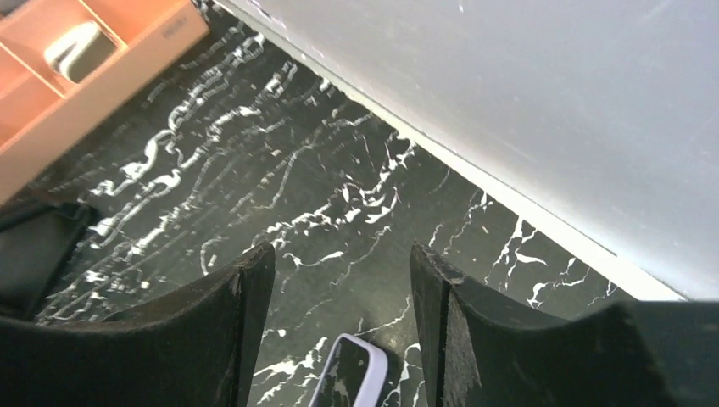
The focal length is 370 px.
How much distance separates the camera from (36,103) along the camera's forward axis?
361mm

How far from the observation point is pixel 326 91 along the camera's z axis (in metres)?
0.367

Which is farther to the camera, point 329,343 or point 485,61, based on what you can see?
point 329,343

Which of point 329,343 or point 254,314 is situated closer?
point 254,314

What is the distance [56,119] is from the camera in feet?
1.204

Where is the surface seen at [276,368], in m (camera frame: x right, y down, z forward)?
(-0.064, 0.124, 0.283)

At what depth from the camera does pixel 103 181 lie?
371 mm

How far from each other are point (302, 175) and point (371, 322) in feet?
0.472

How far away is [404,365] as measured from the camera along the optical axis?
269mm

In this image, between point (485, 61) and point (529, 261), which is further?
point (529, 261)

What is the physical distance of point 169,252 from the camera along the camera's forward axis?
0.332 metres

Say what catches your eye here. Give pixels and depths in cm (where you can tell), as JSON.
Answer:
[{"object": "orange multi-slot tray", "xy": [127, 78], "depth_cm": 39.2}, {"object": "purple-cased phone", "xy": [352, 376]}]

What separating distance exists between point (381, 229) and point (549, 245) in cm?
13.2

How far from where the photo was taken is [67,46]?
0.370m

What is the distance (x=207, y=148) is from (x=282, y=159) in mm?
83

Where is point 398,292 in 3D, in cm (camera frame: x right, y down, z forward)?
(3.0, 6.6, 28.8)

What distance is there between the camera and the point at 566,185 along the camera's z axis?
0.267 meters

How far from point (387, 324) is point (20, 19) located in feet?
1.436
